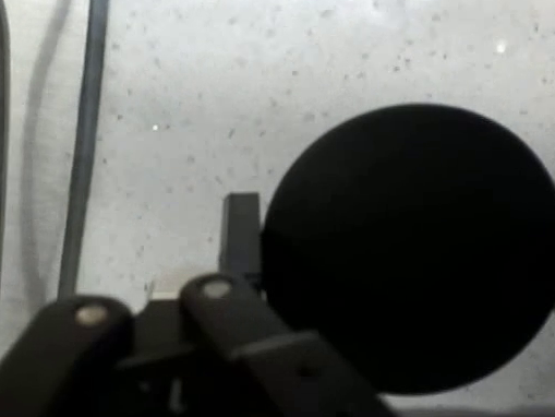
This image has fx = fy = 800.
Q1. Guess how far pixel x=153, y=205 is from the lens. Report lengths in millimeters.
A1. 294 mm

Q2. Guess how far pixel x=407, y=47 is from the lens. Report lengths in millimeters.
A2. 273 mm

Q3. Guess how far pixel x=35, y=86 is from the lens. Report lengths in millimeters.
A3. 279 mm

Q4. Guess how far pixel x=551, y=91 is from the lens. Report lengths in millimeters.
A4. 277 mm

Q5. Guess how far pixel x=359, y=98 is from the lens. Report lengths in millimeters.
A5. 280 mm

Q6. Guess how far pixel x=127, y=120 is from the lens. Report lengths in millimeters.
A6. 284 mm

